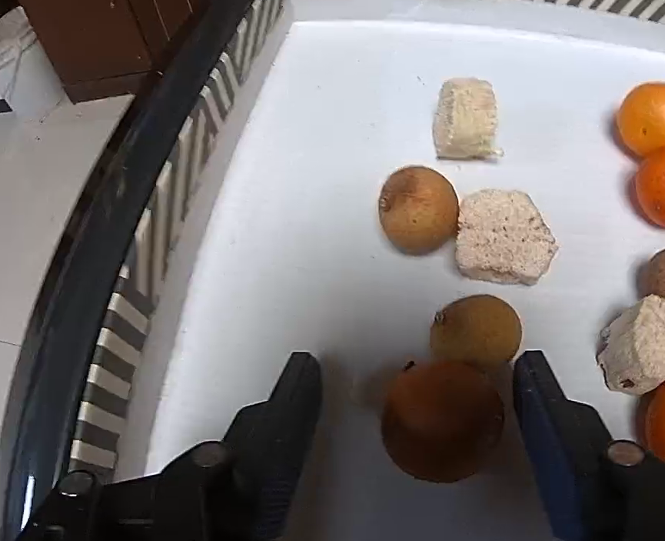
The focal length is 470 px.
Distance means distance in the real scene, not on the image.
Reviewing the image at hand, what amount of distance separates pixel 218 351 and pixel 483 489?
8.9 centimetres

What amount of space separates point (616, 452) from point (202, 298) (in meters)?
0.130

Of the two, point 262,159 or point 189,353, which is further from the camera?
point 262,159

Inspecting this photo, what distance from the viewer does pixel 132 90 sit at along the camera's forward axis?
1.430 metres

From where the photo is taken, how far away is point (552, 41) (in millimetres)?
202

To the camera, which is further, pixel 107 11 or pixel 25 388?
pixel 107 11

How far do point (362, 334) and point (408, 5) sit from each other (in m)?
0.170

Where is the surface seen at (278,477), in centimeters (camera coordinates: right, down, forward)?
(-1.1, 3.9, 8.5)

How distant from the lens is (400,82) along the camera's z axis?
0.197 m

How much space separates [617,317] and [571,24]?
0.162 meters

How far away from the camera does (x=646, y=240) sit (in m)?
0.143

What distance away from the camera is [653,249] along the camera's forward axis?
141 millimetres

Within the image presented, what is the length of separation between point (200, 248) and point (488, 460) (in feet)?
0.382

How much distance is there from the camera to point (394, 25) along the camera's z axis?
21.9cm

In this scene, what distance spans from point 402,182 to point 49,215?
4.664 ft

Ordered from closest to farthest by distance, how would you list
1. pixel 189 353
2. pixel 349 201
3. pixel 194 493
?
1. pixel 194 493
2. pixel 189 353
3. pixel 349 201

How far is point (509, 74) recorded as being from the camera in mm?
193

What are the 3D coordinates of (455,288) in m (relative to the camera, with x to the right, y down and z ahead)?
(0.039, 0.006, 0.146)

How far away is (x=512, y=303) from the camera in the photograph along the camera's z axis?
0.141 meters

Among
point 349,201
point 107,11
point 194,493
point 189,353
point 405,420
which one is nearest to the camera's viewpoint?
point 194,493

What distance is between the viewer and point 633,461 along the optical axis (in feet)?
0.218

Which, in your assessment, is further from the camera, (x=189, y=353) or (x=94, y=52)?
(x=94, y=52)

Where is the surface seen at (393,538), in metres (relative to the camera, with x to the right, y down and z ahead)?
(0.013, 0.073, 0.113)
